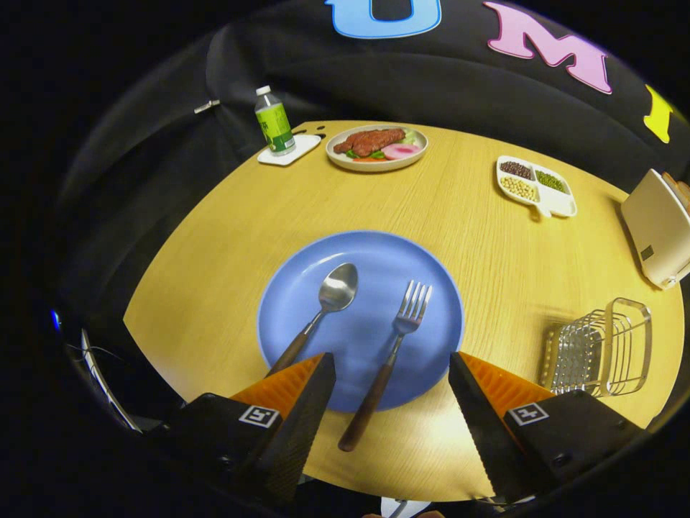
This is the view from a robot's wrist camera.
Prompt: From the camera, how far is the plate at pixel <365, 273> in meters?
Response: 0.259

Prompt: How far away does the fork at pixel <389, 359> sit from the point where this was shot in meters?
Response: 0.196

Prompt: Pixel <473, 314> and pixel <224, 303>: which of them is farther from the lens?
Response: pixel <224, 303>

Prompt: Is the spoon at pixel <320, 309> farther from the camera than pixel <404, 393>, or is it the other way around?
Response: spoon at pixel <320, 309>

